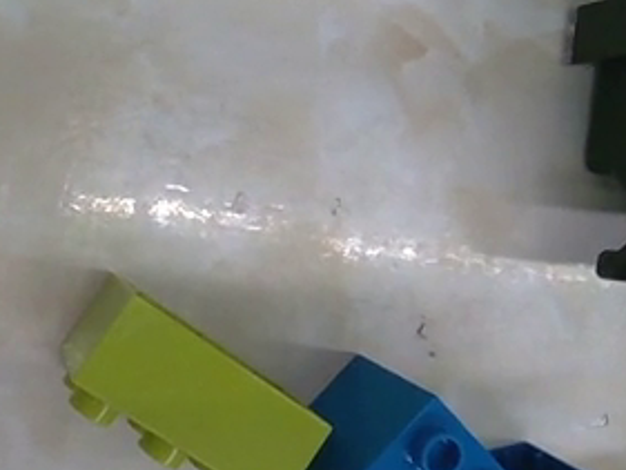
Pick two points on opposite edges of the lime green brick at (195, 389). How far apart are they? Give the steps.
True size: about 2.4 cm
Edges: (152, 455), (221, 351)
Size in pixels = sqrt((221 - 152)^2 + (455 - 351)^2) = 125 px
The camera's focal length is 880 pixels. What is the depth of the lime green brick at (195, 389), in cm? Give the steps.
Distance = focal length * true size / size in pixels = 880 * 2.4 / 125 = 16.9 cm
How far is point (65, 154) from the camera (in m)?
0.183
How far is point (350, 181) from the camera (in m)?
0.202
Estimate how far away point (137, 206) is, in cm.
18.8
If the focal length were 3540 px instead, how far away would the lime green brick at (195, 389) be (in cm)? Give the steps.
Distance = focal length * true size / size in pixels = 3540 * 2.4 / 125 = 68.0 cm
